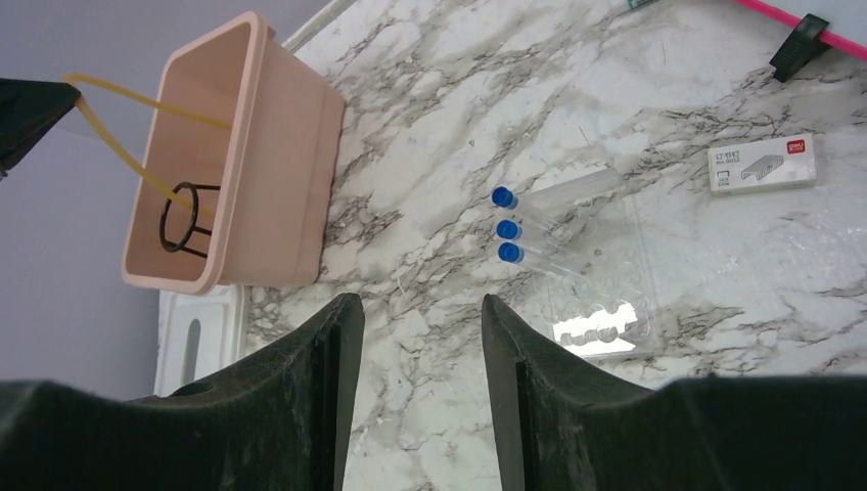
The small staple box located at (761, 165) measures 3.2 centimeters across.
